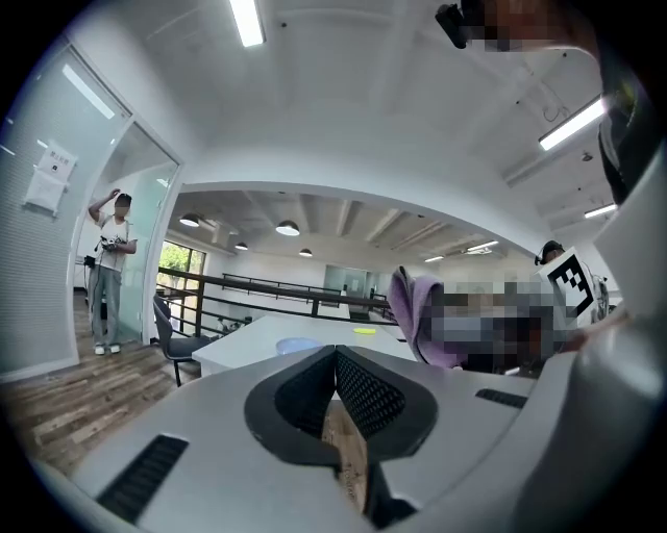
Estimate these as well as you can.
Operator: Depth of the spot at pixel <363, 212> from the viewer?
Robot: 5376 mm
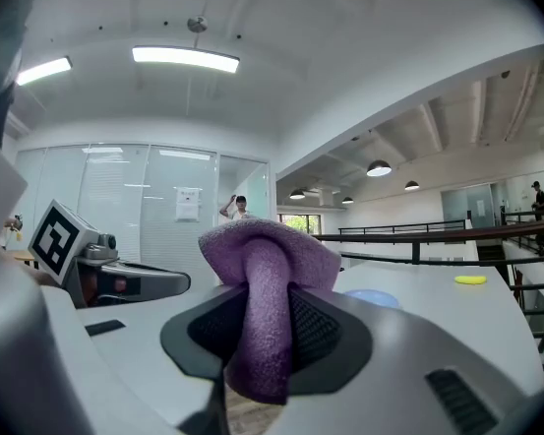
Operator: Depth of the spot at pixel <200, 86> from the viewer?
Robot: 2026 mm
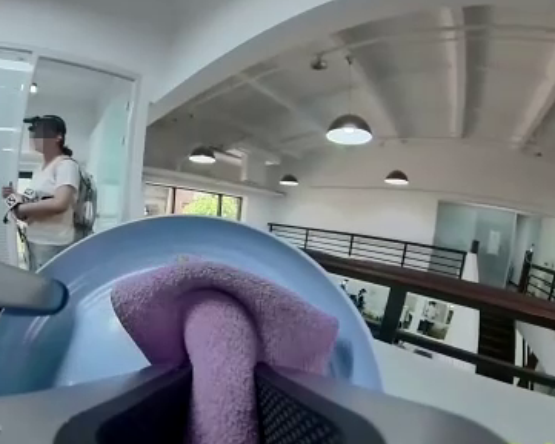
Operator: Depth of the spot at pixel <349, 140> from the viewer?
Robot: 2871 mm
